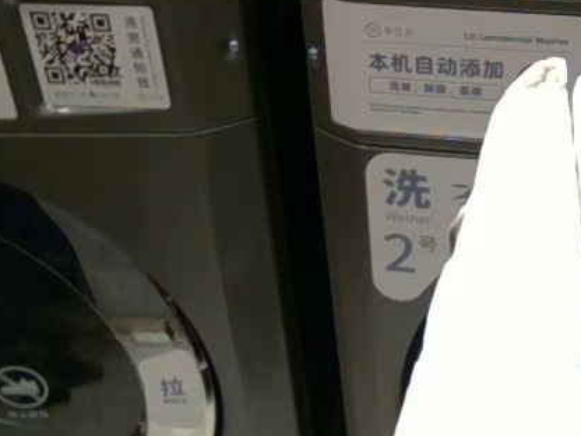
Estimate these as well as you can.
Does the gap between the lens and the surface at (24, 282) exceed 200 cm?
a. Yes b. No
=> b
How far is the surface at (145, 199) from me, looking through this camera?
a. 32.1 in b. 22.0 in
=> a
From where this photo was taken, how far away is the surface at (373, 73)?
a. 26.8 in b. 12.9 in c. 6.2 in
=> a
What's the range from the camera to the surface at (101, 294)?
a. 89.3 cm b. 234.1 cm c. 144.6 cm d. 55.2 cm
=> a
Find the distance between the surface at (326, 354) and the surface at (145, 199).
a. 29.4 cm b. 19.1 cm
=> a
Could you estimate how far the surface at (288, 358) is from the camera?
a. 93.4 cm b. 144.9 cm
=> a
